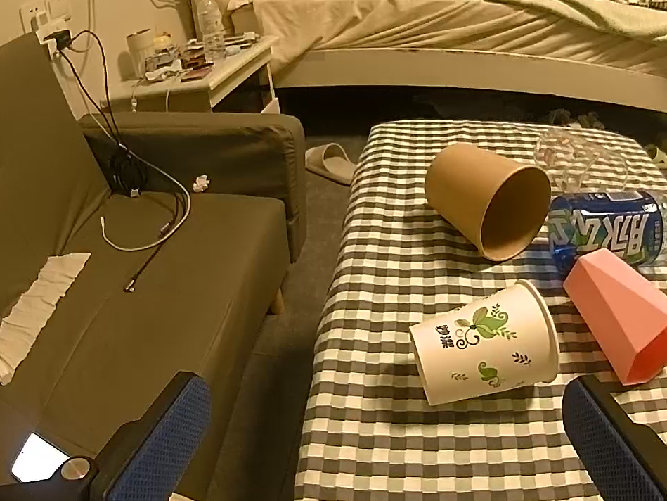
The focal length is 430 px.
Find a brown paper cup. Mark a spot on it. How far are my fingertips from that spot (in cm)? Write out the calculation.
Where the fingertips would meet: at (385, 365), depth ≈ 13.1 cm
Brown paper cup: at (486, 200), depth ≈ 33.2 cm
Forward = object depth − fingertip depth = 33.2 − 13.1 = 20.1 cm
Right of the fingertips ≈ 7.9 cm
Down from the fingertips ≈ -7.5 cm
Distance = √(forward² + right² + down²) = √(20.1² + 7.9² + (-7.5)²) = 22.9 cm
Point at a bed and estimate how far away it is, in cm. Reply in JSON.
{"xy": [472, 20], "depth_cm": 127.2}
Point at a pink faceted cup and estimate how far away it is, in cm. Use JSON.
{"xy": [627, 324], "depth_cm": 25.3}
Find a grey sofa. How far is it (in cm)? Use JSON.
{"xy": [15, 252], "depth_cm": 61.5}
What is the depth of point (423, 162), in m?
0.50
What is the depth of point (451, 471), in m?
0.24
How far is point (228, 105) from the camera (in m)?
1.27
